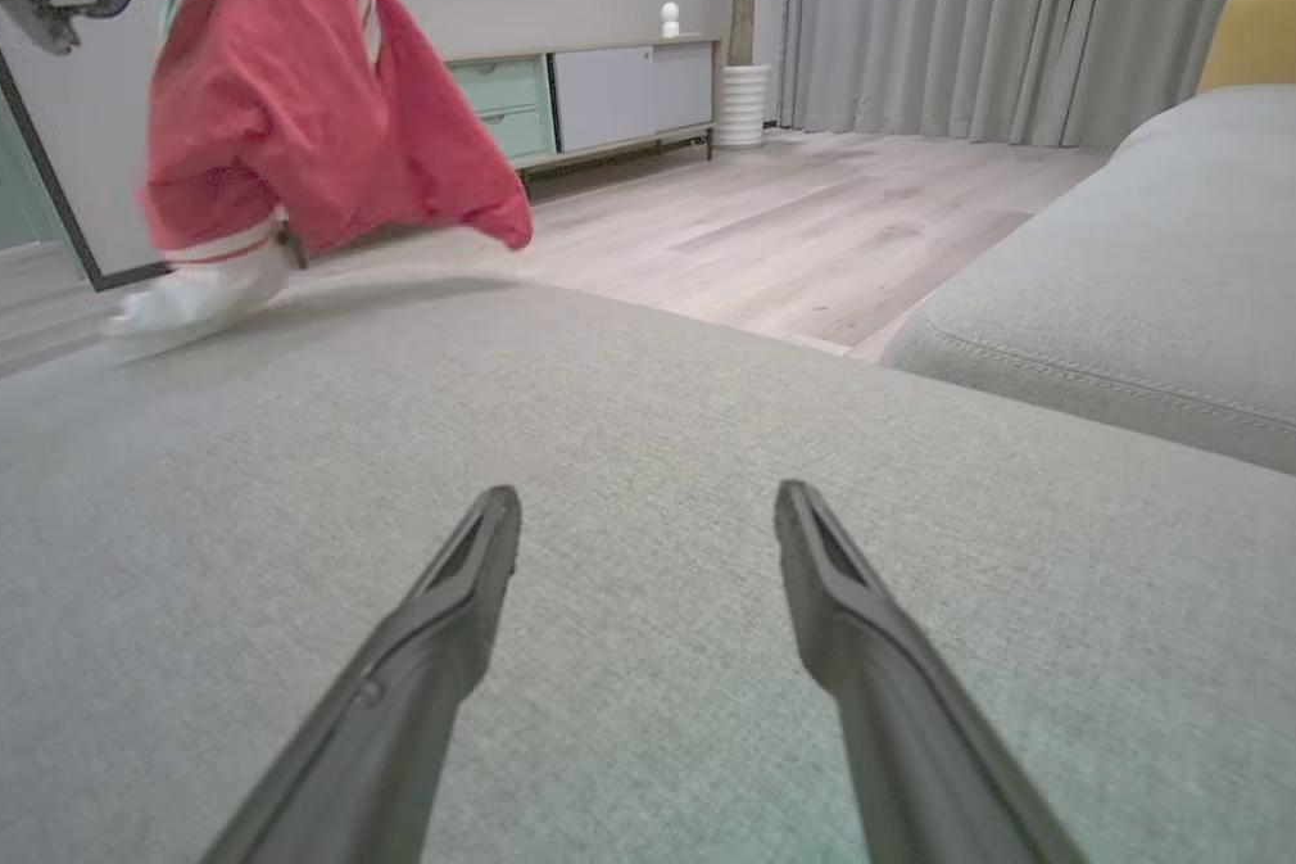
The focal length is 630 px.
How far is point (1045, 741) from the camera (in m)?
0.139
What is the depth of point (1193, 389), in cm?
36.8
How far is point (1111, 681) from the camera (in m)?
0.150
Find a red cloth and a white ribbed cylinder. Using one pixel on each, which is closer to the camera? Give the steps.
Red cloth: pixel (321, 134), depth ~ 37.6 cm
White ribbed cylinder: pixel (737, 134), depth ~ 307.5 cm
Compare the depths: 37.6 < 307.5
Closer: red cloth
